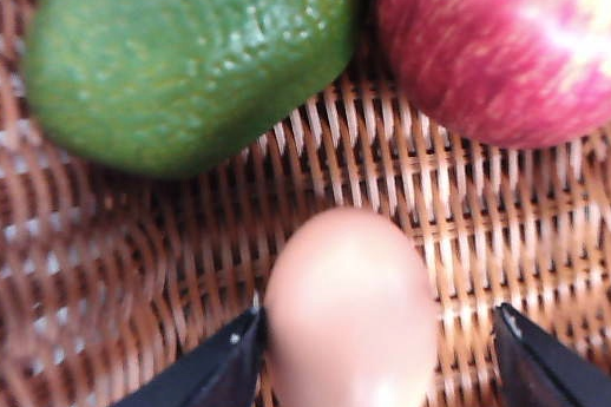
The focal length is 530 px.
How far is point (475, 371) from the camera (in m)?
0.163
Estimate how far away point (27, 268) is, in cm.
11.5
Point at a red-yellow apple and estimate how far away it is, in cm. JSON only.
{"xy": [532, 23], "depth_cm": 9.1}
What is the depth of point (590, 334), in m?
0.167
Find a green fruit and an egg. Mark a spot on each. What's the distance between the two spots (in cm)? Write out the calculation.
Green fruit: pixel (195, 25), depth ≈ 9.9 cm
Egg: pixel (349, 302), depth ≈ 11.7 cm
Offset in the image plane ≈ 6.1 cm
Depth offset = 11.7 − 9.9 = 1.8 cm
Total distance = √(offset in the image plane² + depth offset²) = √(6.1² + 1.8²) = 6.4 cm
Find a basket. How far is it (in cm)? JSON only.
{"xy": [609, 234], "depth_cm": 16.2}
